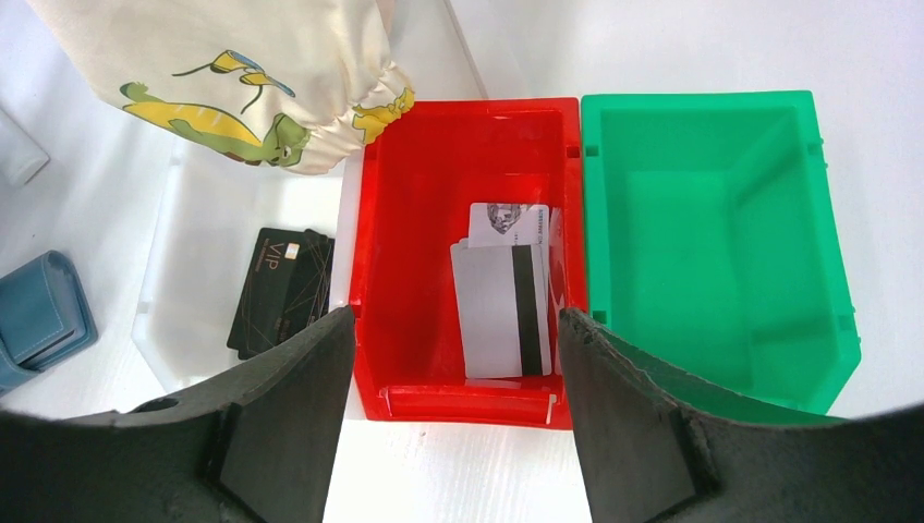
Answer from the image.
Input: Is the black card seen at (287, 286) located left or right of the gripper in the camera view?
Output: left
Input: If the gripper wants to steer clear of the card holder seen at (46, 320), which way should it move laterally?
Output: right
